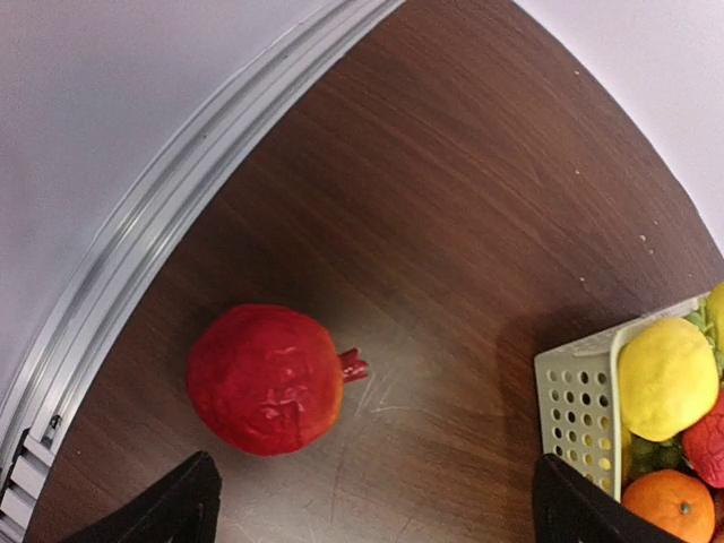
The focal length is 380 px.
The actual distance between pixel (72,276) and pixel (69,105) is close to 4.2 in.
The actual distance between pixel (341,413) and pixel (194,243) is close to 5.2 in.
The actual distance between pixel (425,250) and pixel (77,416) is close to 9.6 in.
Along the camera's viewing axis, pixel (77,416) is 6.4 in out.
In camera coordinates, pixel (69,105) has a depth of 4.2 in.
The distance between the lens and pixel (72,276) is 6.8 in.
